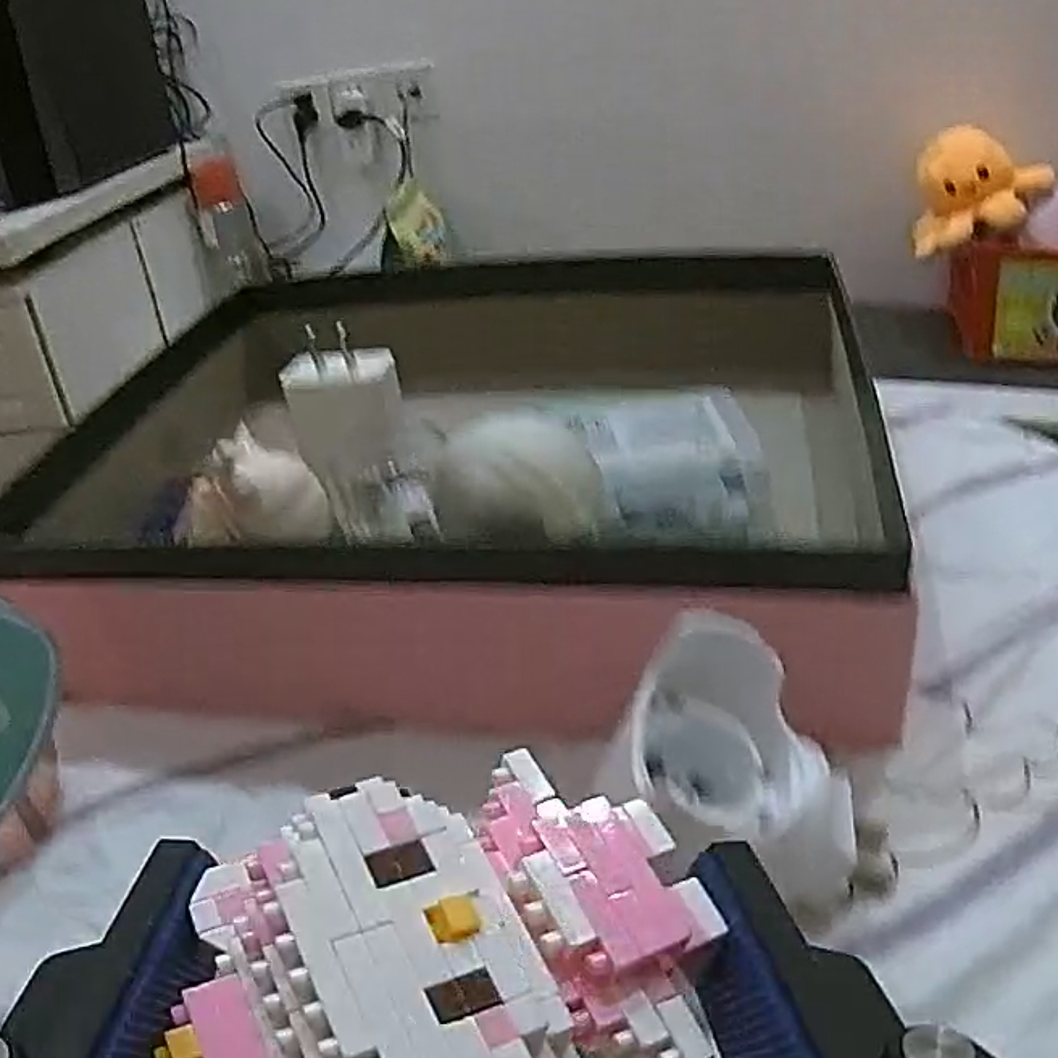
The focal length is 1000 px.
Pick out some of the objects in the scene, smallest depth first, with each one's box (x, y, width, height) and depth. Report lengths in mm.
white power adapter: [279, 334, 124, 155]; 345 mm
orange plush toy: [913, 124, 143, 134]; 1008 mm

